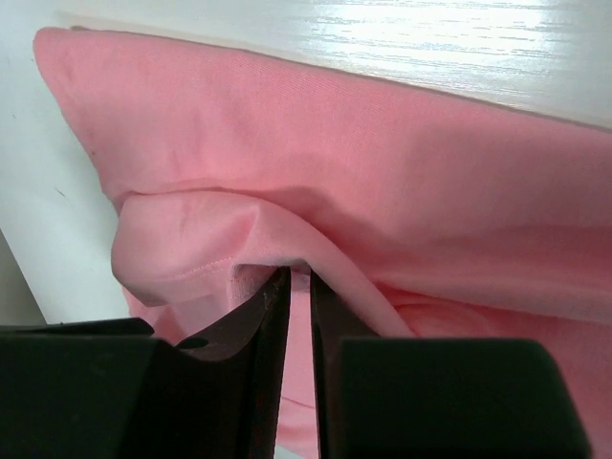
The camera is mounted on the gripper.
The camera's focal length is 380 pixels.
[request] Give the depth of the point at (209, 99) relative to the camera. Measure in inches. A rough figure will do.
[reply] 6 inches from the camera.
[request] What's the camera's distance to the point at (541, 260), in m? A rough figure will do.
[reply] It's roughly 0.11 metres from the lens.
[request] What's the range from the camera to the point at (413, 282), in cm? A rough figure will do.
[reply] It's roughly 13 centimetres from the lens.
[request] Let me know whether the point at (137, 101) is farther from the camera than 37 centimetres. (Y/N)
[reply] N
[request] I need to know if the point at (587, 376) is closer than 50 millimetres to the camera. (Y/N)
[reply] N
